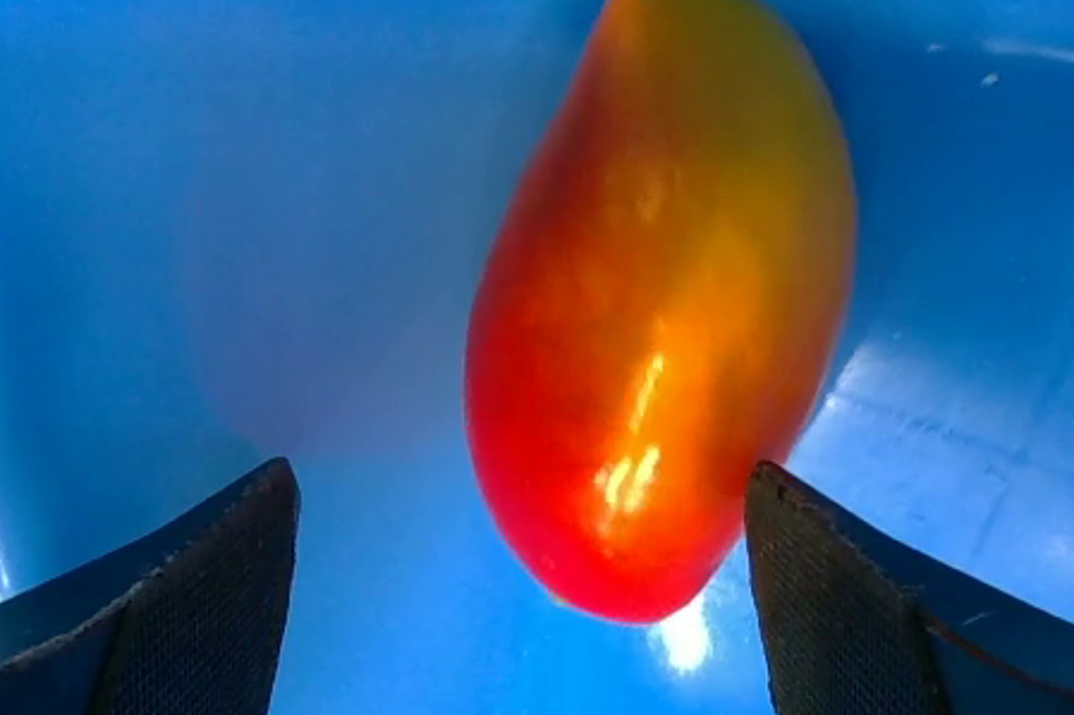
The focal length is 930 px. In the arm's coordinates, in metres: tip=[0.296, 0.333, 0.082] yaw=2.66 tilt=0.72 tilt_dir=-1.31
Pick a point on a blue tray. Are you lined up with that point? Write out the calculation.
Blue tray: pixel (178, 127)
Going straight down, the gripper lands at: (531, 498)
Offset right in the image ≈ -0.026 m
Offset up in the image ≈ 0.060 m
Image right, in the arm's axes = (cos(yaw), sin(yaw)) = (cos(2.66), sin(2.66)) = (-0.886, 0.463)
Image up, in the arm's axes = (-sin(yaw), cos(yaw)) = (-0.463, -0.886)
Move = offset right × image right + offset up × image up = -0.026 × (-0.886, 0.463) + 0.060 × (-0.463, -0.886) = (-0.005, -0.065) m
Target = tip + move = (0.296, 0.333) + (-0.005, -0.065) = (0.291, 0.268) m
Length of the move = √((-0.005)² + (-0.065)²) = 0.065 m
Lined up (within 0.02 m)? 0.065 ≥ 0.02, so no
